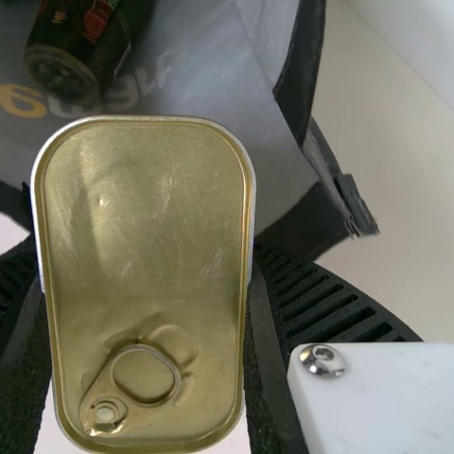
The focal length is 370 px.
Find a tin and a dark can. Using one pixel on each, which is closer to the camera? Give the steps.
Tin: at (146, 265), depth ≈ 9.6 cm
Dark can: at (79, 53), depth ≈ 26.4 cm
Comparison: 9.6 < 26.4
Answer: tin
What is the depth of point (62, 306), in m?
0.096
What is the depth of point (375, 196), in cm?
26.4
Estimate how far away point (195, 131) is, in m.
0.092
